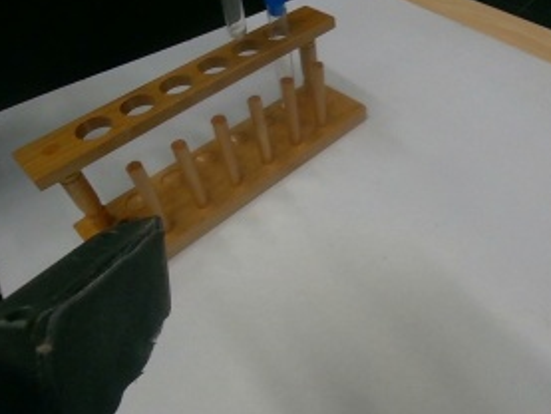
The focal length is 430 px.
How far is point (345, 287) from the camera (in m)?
0.275
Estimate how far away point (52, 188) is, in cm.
35.3
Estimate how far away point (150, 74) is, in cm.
46.1
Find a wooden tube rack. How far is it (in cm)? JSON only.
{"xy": [195, 194], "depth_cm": 29.9}
